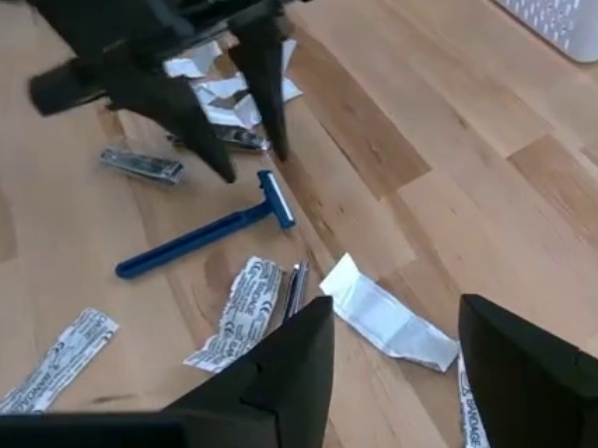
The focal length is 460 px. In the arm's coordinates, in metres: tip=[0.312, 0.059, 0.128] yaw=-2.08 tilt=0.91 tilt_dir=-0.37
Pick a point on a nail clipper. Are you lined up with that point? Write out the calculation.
Nail clipper: pixel (143, 164)
Where the gripper would land if lowered vertically: (429, 411)
Error right in the image ≈ -0.188 m
Error up in the image ≈ 0.166 m
Image right, in the arm's axes = (cos(yaw), sin(yaw)) = (cos(-2.08), sin(-2.08)) = (-0.487, -0.873)
Image up, in the arm's axes = (-sin(yaw), cos(yaw)) = (0.873, -0.487)
Move = error right * image right + error up * image up = -0.188 * (-0.487, -0.873) + 0.166 * (0.873, -0.487) = (0.236, 0.083) m
New position = tip + move = (0.312, 0.059) + (0.236, 0.083) = (0.548, 0.142) m
Distance to move = sqrt(0.236^2 + 0.083^2) = 0.250 m
Lined up (within 0.02 m)? 0.250 >= 0.02, so no
